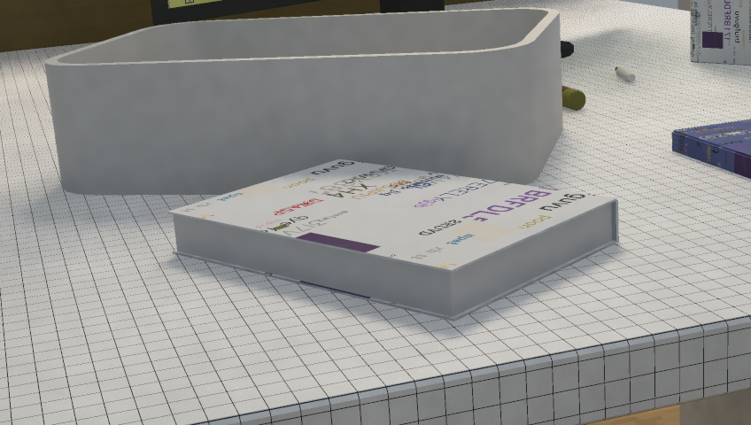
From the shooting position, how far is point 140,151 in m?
0.692

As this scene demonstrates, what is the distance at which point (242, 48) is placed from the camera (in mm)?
860

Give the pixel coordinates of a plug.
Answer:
(625,73)

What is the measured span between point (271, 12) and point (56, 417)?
1116 mm

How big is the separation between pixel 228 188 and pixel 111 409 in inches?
11.15

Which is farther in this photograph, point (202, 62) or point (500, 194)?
point (202, 62)

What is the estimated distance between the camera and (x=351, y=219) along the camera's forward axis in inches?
21.40

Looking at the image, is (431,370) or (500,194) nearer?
(431,370)

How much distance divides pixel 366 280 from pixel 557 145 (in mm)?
280

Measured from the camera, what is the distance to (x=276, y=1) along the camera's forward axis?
94.1cm

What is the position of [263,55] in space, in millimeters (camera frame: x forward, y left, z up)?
(857, 78, 109)

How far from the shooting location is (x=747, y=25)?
3.160 feet

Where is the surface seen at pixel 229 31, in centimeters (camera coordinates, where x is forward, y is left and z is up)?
(85.9, 10.1, 12.6)

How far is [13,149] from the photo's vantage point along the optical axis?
0.853 m

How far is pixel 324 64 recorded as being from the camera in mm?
651

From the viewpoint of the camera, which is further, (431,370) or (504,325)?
(504,325)

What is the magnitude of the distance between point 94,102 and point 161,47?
0.173 meters

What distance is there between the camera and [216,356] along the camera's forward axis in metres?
0.453
